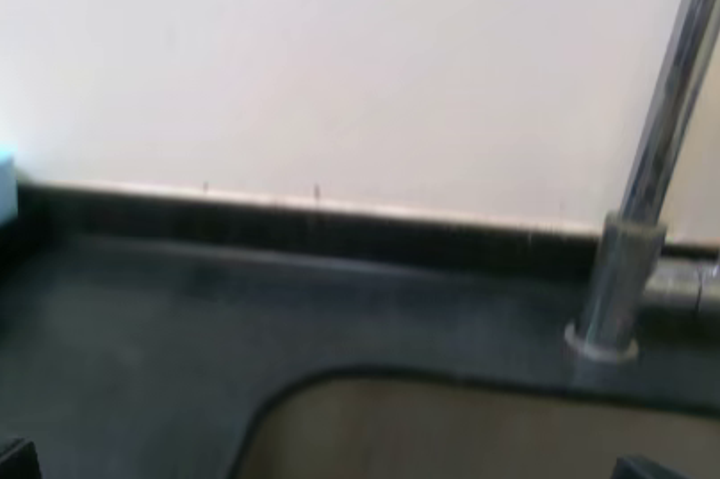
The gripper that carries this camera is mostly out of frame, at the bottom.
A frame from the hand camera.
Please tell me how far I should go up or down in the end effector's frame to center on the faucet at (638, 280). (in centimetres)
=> down 10.5 cm
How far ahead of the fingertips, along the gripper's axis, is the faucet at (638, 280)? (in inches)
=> 10.2 in
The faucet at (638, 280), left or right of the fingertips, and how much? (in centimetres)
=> right 19.5 cm
